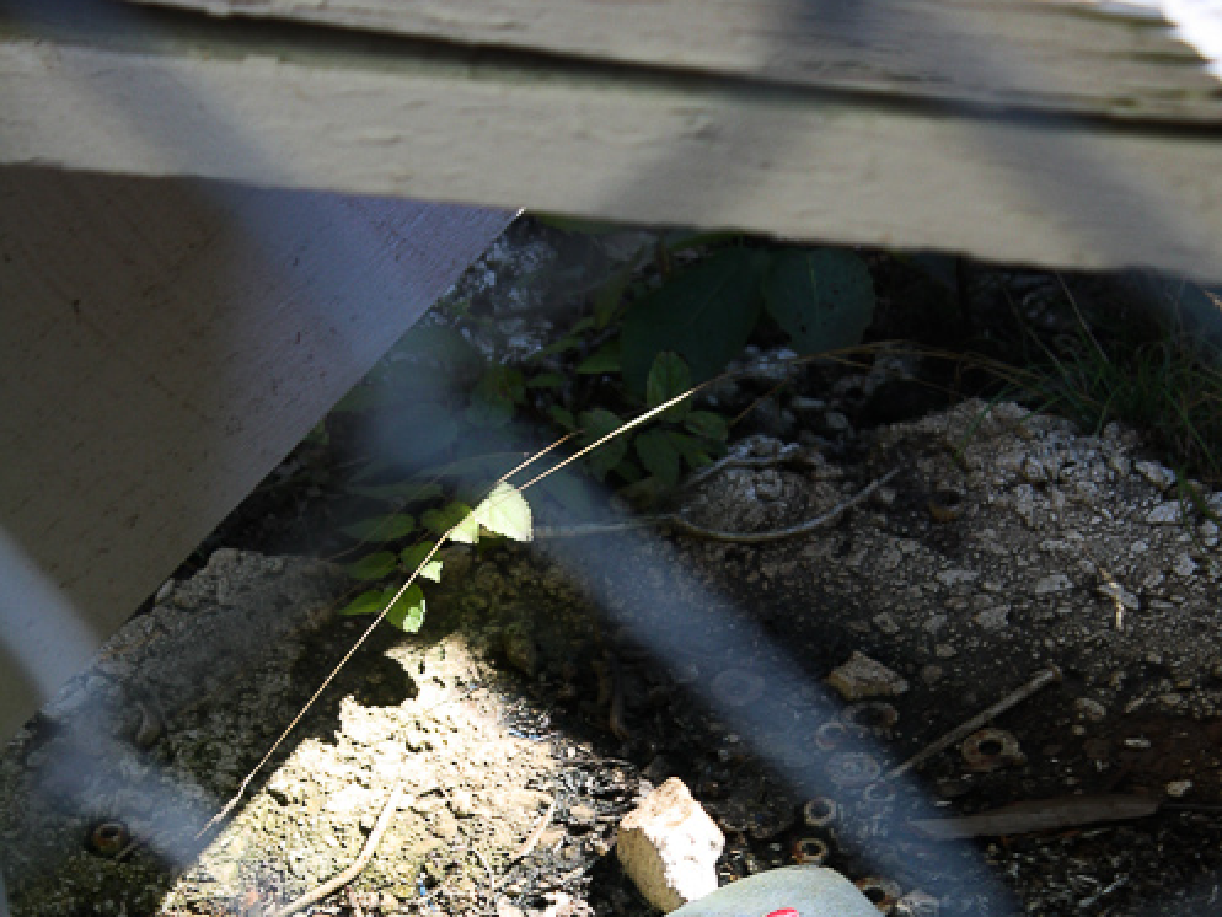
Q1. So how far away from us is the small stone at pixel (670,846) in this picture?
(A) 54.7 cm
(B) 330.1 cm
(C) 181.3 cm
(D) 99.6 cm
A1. (D) 99.6 cm

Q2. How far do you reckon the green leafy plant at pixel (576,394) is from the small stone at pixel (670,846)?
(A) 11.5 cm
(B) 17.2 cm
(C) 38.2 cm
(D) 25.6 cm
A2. (C) 38.2 cm

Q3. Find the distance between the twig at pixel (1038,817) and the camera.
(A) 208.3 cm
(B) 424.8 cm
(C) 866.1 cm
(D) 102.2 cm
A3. (D) 102.2 cm

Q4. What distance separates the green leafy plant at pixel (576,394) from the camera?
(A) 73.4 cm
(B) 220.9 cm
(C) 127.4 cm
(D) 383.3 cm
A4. (C) 127.4 cm

